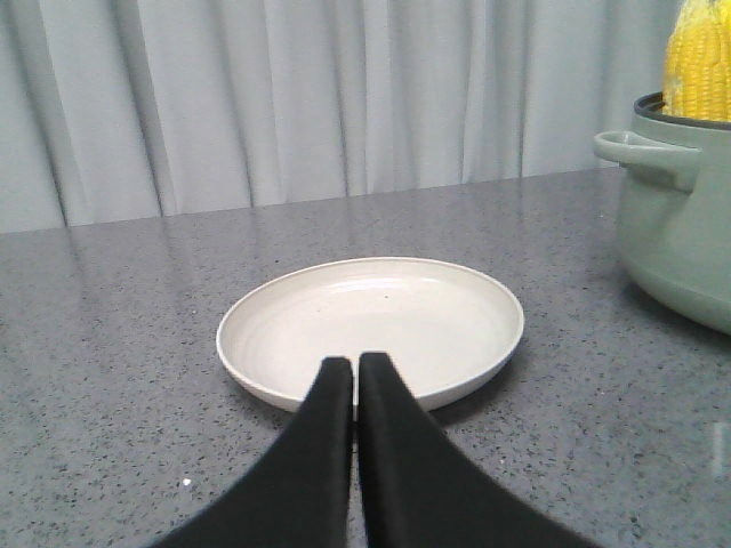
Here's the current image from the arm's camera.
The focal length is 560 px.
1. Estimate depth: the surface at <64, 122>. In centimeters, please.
Approximately 72.2 cm
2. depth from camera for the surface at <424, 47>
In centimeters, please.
Approximately 72.6 cm
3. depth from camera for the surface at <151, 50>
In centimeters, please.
Approximately 68.1 cm
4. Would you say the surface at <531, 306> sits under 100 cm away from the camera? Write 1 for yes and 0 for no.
1
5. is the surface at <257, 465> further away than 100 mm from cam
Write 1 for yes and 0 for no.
0
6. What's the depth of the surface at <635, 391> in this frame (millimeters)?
Approximately 321 mm
